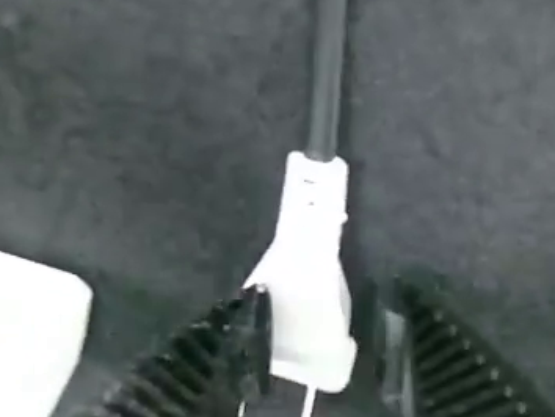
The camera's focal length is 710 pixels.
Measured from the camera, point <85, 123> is 4.6 inches away.
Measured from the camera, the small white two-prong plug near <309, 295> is 4.8 inches away.
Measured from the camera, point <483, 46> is 4.1 inches away.
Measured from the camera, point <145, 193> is 4.8 inches away.
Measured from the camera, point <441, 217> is 4.6 inches away.
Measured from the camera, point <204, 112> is 4.4 inches away.
